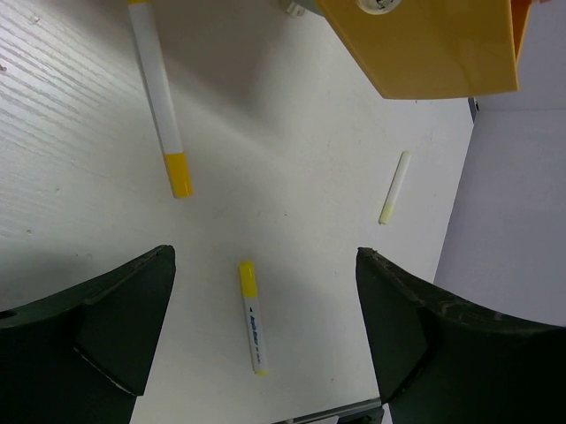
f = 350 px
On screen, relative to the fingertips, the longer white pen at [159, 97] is higher.
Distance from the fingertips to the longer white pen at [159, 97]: 12.8 cm.
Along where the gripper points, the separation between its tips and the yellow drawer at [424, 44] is 9.4 cm.
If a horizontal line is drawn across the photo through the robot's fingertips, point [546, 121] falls above it.
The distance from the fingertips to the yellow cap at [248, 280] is 15.9 cm.
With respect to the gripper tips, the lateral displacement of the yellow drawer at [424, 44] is 7.9 cm right.
